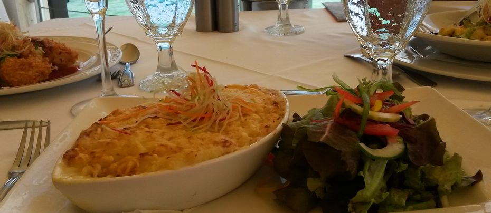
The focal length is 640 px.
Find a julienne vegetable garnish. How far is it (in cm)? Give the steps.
Pixel: (190, 105)
Edge pixels: (99, 121), (246, 97)
Span in pixels = √((246 − 99)² + (121 − 97)²) = 149 px
Actual span ≈ 11.2 cm
Distance from the camera = focal length × actual span / span in pixels = 640 × 11.2 / 149 = 48.1 cm
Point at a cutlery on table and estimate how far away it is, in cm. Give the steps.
Pixel: (405, 70)
Edge pixels: (345, 54), (436, 85)
Span in pixels = √((436 − 345)² + (85 − 54)²) = 96 px
Actual span ≈ 10.2 cm
Distance from the camera = focal length × actual span / span in pixels = 640 × 10.2 / 96 = 68.0 cm
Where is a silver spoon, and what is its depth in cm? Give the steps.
Pixel: (128, 60)
Edge pixels: (125, 87), (130, 43)
Span in pixels = √((130 − 125)² + (87 − 43)²) = 44 px
Actual span ≈ 5.5 cm
Distance from the camera = focal length × actual span / span in pixels = 640 × 5.5 / 44 = 80.0 cm
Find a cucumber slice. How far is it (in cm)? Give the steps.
Pixel: (373, 113)
Edge pixels: (344, 104), (398, 120)
Span in pixels = √((398 − 344)² + (120 − 104)²) = 56 px
Actual span ≈ 4.0 cm
Distance from the camera = focal length × actual span / span in pixels = 640 × 4.0 / 56 = 45.7 cm
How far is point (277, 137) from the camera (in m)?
0.468
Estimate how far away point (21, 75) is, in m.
0.662
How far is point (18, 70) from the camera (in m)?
0.662
